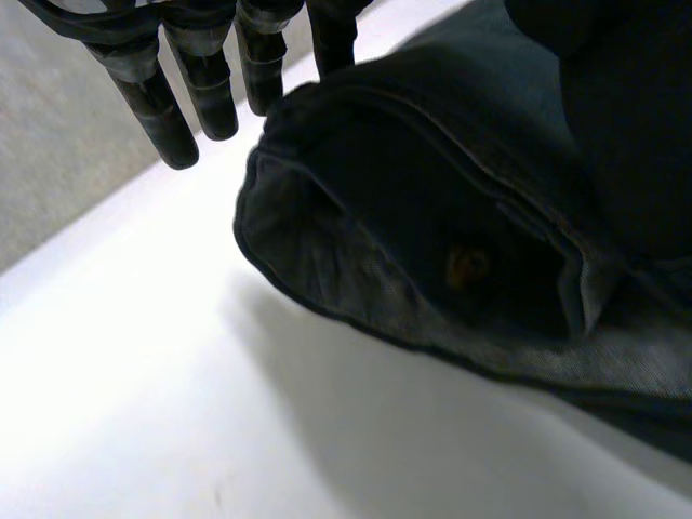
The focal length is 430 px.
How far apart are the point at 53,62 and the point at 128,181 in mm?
153

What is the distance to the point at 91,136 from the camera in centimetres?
52.8

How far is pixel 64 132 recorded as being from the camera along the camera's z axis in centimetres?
51.2

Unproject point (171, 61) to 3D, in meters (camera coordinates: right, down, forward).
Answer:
(-0.228, -0.263, 0.547)

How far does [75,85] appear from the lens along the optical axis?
0.503m

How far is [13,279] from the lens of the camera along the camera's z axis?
1.559ft

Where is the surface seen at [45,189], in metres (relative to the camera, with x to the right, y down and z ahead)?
(-0.372, -0.091, 0.519)

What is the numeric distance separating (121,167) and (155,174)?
0.063 meters

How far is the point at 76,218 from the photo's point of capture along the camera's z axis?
21.47 inches

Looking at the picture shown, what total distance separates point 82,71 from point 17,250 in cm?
23.3

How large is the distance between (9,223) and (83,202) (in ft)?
0.272

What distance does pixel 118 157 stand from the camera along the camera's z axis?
551 mm

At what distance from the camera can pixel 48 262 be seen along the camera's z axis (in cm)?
46.7

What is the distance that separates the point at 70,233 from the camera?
51.6 centimetres
